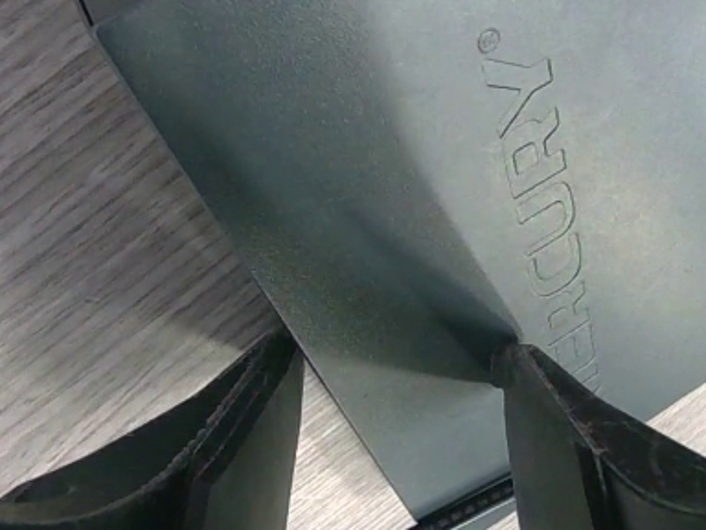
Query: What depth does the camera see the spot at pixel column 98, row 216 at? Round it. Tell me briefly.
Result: It's about 5 inches away.
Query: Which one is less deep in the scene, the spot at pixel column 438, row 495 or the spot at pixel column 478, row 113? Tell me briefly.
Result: The spot at pixel column 478, row 113 is in front.
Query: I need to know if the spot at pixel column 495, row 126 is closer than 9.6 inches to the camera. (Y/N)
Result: Y.
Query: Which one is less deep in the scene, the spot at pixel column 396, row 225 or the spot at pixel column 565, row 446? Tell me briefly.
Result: The spot at pixel column 565, row 446 is nearer.
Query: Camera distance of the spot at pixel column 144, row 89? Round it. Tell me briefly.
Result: The spot at pixel column 144, row 89 sits about 3 inches away.
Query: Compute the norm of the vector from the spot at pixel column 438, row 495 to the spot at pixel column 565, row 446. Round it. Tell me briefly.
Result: approx 3 inches
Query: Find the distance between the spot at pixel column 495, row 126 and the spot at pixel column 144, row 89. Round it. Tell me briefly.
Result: About 2 inches apart.
